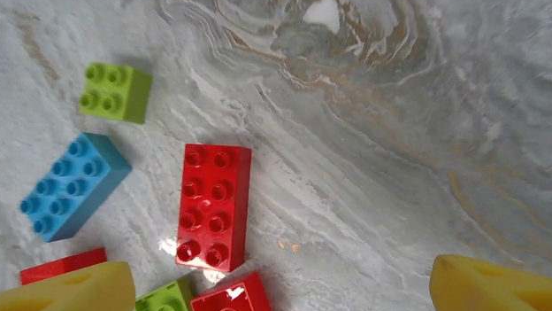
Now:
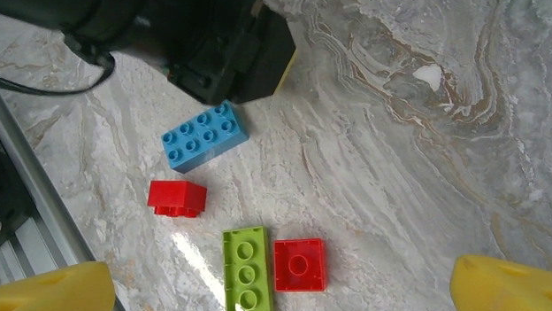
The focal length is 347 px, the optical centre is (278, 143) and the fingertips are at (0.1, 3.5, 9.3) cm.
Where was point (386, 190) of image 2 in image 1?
[312, 183]
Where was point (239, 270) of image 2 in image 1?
out of view
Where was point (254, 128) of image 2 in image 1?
[135, 154]
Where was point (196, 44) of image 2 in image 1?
out of view
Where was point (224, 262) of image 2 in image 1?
out of view
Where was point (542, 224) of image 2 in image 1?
[511, 167]
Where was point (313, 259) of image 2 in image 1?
[244, 308]
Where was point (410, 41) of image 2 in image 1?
out of view
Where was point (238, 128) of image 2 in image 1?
[107, 165]
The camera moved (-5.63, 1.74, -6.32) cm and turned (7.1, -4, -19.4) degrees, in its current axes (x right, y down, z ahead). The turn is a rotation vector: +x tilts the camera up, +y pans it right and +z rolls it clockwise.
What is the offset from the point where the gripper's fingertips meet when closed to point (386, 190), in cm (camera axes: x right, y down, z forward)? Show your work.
Match in image 1: (312, 183)
Lens distortion: small
With the camera's turn undone = (312, 183) rotated by (-7.1, 4, 19.4) degrees = (314, 241)
Parallax in x = 314 - 386 = -72 px
Pixels from centre = 314 - 278 = 36 px
Depth = (focal length · move right - pixels from centre · move ahead) / parallax = (347 · (-5.63) - 36 · (-6.32)) / (-72) = (-1953.61 - (-227.52)) / (-72) = -1726.09 / (-72) = 24.0 cm
Right of the camera = (x - centre x) · depth / focal length = (386 - 278) · 24.0 / 347 = 7.5 cm
Down from the camera = (y - centre y) · depth / focal length = (190 - 143) · 24.0 / 347 = 3.3 cm
Offset = (right, down, depth) - fingertips = (7.5, 3.3, 24.0) - (0.1, 3.5, 9.3) = (7.4, -0.2, 14.7) cm
If I closed now, would that point be between the fingertips? no
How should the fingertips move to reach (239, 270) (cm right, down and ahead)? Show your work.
Match in image 1: out of view, so can't triangulate
Depth by eye ≈ 24.0 cm
Right of the camera = (x - centre x) · depth / focal length = (239 - 278) · 24.0 / 347 = -2.7 cm
Down from the camera = (y - centre y) · depth / focal length = (270 - 143) · 24.0 / 347 = 8.8 cm
Offset = (right, down, depth) - fingertips = (-2.7, 8.8, 24.0) - (0.1, 3.5, 9.3) = (-2.8, 5.3, 14.7) cm
If I closed now, would that point be between the fingertips? no
